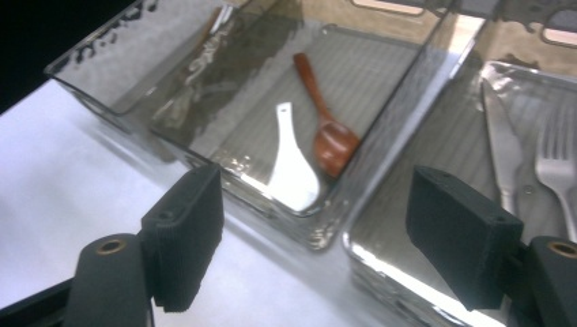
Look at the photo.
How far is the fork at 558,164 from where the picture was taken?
223 millimetres
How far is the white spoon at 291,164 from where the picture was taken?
256 millimetres
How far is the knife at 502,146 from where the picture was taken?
236 millimetres
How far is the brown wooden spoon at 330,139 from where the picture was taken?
258 millimetres
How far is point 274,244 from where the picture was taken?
235 millimetres
